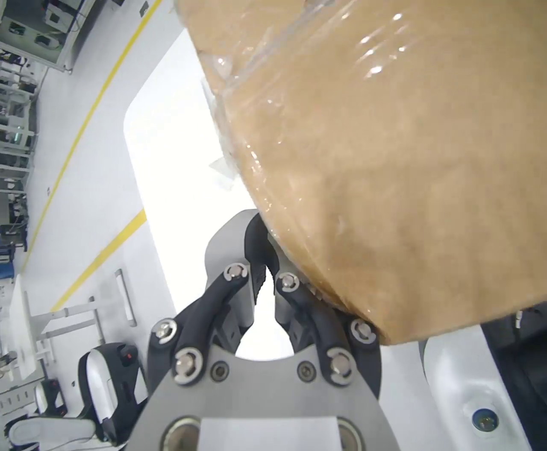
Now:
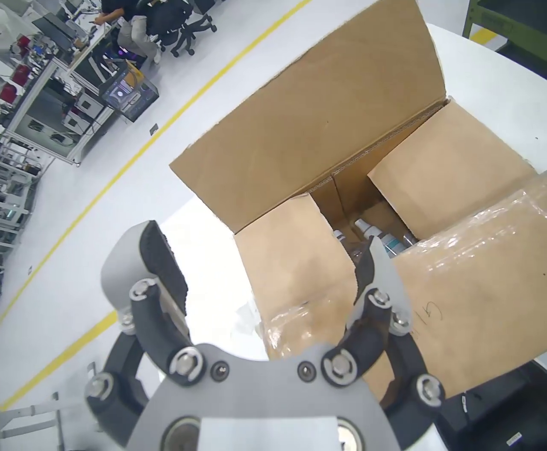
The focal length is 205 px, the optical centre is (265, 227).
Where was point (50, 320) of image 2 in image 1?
[76, 235]
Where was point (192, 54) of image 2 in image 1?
out of view
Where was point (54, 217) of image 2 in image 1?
[59, 134]
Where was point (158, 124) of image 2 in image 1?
[148, 2]
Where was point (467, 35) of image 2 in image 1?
out of view
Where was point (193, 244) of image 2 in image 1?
[186, 99]
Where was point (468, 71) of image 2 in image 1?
out of view
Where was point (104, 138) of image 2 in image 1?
[92, 33]
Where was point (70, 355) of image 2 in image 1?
[99, 264]
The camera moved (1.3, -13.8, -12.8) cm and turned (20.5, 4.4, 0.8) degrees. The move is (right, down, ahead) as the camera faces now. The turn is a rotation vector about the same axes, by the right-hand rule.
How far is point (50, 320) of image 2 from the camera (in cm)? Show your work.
Match in image 1: (76, 235)
Lens distortion: too large to triangulate
Depth ~ 189.8 cm
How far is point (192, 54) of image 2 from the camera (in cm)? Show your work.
Match in image 1: out of view, so can't triangulate
Depth ~ 218.0 cm
